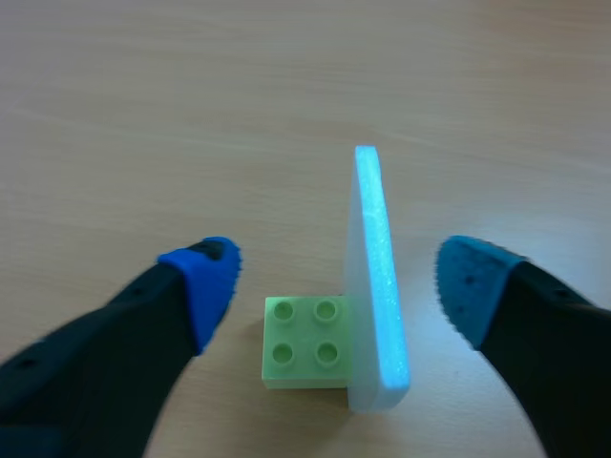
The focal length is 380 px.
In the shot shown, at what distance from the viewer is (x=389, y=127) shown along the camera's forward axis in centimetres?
22.4

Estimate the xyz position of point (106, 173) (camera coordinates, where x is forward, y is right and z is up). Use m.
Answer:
(0.205, -0.111, 0.035)

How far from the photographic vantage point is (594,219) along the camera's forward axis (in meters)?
0.19

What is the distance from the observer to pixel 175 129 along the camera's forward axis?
0.729 feet

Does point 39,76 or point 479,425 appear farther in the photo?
point 39,76

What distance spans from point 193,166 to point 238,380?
11.8cm

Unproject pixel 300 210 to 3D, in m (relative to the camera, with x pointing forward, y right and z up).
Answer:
(0.194, -0.004, 0.013)

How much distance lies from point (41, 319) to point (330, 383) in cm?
12.7

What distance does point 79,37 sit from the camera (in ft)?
0.87

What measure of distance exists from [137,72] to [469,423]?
0.893 ft

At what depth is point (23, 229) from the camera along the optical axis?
0.19m

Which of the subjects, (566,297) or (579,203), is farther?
(579,203)

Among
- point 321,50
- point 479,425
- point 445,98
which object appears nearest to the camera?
point 479,425

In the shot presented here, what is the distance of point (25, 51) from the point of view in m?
0.26

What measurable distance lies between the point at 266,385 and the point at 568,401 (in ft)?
0.32

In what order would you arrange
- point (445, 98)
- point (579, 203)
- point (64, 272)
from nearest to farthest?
point (64, 272) → point (579, 203) → point (445, 98)

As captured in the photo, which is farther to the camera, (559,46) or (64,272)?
(559,46)

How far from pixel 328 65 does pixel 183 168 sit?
12.3 cm

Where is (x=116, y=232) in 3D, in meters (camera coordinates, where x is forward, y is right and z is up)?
(0.185, -0.095, 0.002)

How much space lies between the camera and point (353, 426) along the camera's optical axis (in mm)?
144

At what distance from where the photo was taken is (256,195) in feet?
0.65

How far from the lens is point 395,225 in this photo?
7.39 inches
